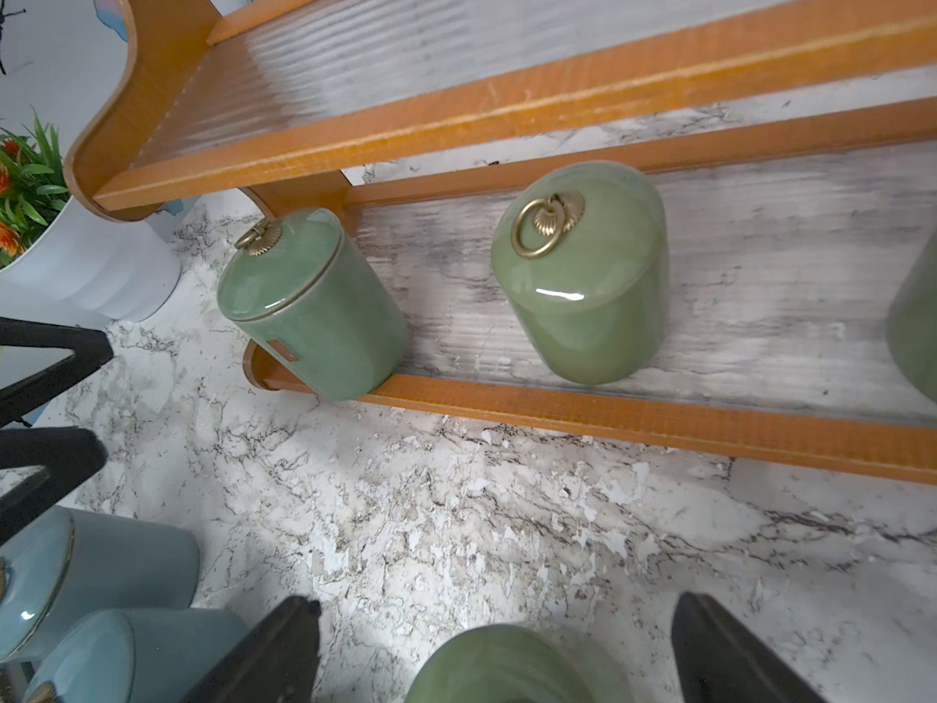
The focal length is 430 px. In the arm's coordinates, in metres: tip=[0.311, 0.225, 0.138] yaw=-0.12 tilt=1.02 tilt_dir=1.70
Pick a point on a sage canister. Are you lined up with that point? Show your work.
Sage canister: pixel (506, 689)
Spot straight below the gripper: (587, 630)
Gap right in the image ≈ -0.008 m
Gap up in the image ≈ -0.015 m
Image right, in the arm's axes = (cos(yaw), sin(yaw)) = (cos(-0.12), sin(-0.12)) = (0.993, -0.120)
Image up, in the arm's axes = (-sin(yaw), cos(yaw)) = (0.120, 0.993)
Move = gap right × image right + gap up × image up = -0.008 × (0.993, -0.120) + (-0.015) × (0.120, 0.993) = (-0.010, -0.014) m
New position = tip + move = (0.311, 0.225) + (-0.010, -0.014) = (0.301, 0.211) m
Distance to move = √((-0.010)² + (-0.014)²) = 0.017 m
Lined up (within 0.02 m)? 0.017 < 0.02, so yes
